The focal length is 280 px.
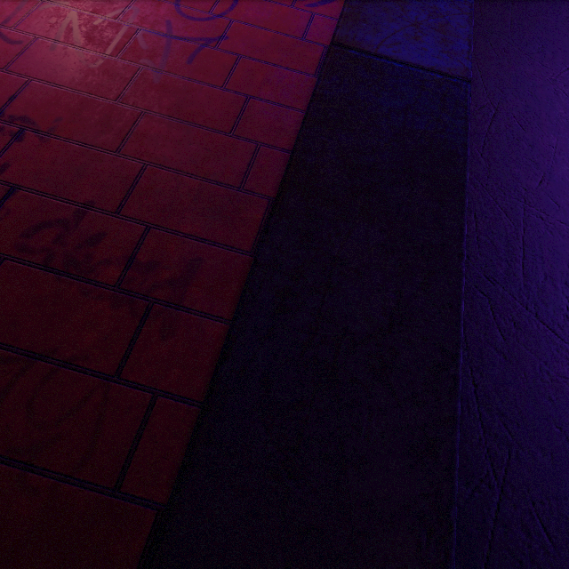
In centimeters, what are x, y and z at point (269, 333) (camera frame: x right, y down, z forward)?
(-8, 26, 149)

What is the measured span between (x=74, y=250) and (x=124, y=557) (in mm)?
1739

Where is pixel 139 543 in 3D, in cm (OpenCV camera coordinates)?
(-71, 126, 138)

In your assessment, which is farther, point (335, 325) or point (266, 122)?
point (266, 122)

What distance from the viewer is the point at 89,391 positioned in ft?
5.24

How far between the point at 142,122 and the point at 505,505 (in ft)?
14.2

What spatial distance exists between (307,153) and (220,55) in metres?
1.67

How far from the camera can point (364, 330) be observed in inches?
60.8

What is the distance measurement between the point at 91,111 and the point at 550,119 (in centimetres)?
588

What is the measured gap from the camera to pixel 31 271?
1.81 metres

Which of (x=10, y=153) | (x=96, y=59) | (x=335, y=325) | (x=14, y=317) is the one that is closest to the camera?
(x=335, y=325)

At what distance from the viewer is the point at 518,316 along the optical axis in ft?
9.77

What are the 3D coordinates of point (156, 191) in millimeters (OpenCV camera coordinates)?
(-951, -688, 2105)

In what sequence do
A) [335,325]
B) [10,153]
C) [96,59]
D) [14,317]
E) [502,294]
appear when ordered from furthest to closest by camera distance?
[502,294] > [96,59] > [10,153] > [14,317] > [335,325]

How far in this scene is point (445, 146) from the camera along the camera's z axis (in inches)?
83.0

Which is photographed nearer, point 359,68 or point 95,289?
point 95,289

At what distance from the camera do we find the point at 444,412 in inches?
56.3

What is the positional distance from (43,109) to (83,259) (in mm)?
1440

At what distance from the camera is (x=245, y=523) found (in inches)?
47.1

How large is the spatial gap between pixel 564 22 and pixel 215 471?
874 centimetres

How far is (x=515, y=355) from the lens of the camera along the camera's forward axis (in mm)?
2824

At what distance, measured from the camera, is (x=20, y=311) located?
1.72 meters

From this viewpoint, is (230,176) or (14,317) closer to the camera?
(14,317)
